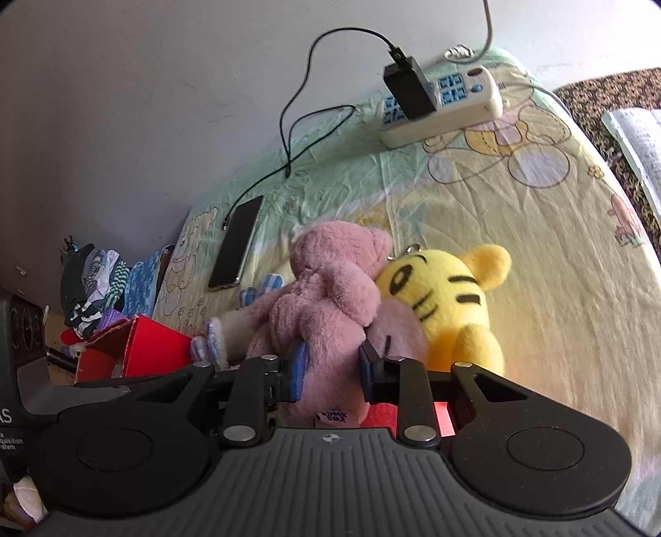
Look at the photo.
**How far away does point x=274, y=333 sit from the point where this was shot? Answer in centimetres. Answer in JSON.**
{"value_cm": 14.9}

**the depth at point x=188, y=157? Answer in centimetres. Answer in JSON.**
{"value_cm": 60.5}

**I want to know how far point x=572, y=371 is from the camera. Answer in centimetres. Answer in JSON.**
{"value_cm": 15.2}

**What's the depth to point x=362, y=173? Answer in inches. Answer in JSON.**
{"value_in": 15.1}

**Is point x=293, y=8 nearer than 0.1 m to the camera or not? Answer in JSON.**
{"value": false}

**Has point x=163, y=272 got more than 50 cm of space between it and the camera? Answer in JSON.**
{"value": true}

